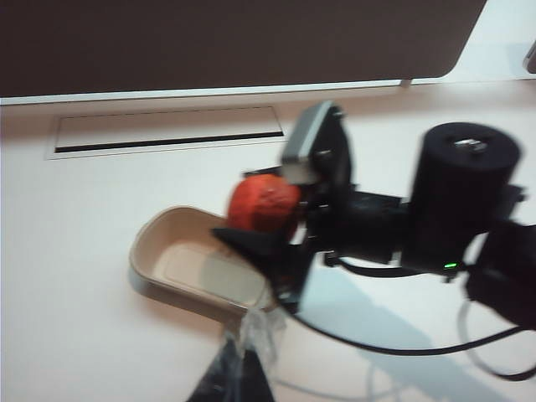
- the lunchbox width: 164 mm
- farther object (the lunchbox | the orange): the lunchbox
